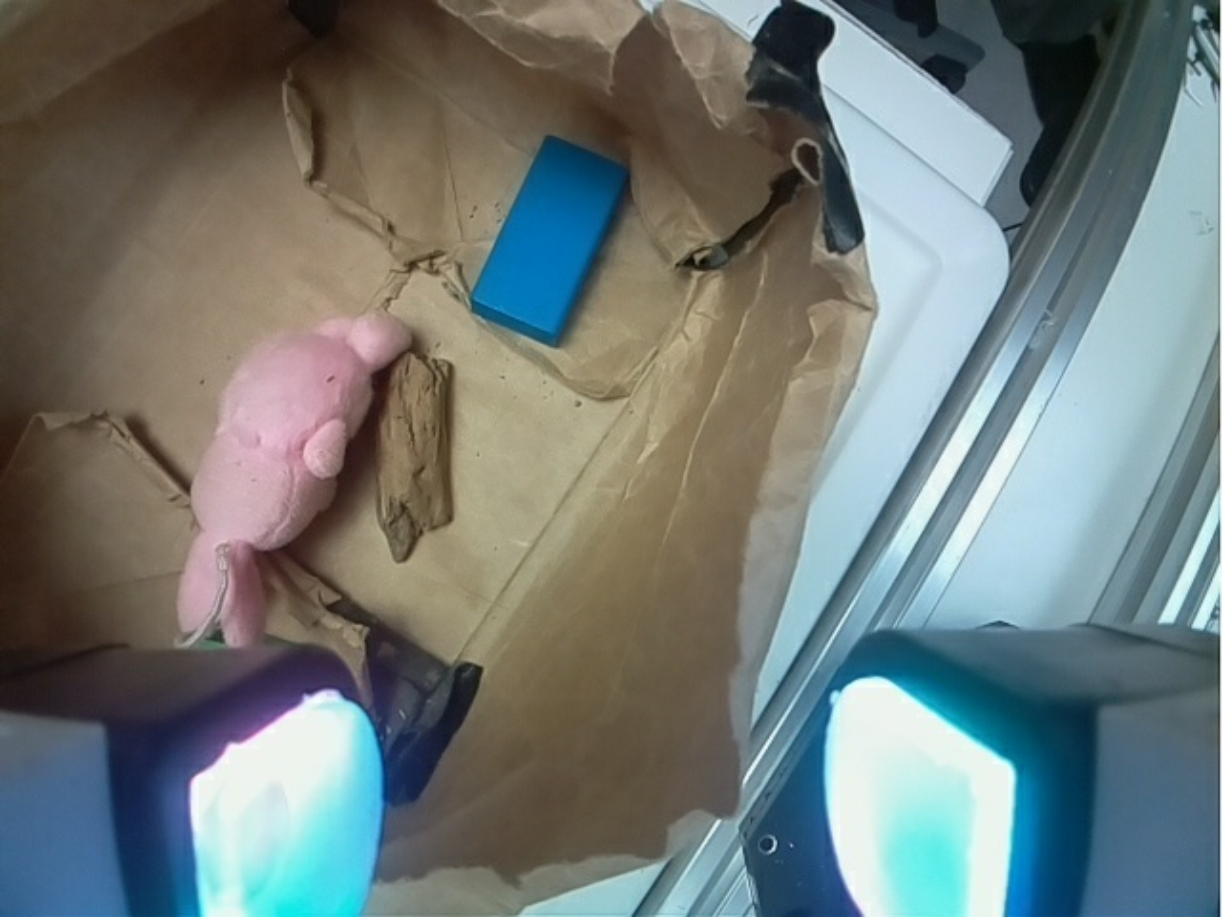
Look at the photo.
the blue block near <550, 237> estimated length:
6.3 cm
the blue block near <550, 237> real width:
3.0 cm
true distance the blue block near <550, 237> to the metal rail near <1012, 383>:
17.3 cm
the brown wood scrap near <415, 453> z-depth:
19.5 cm
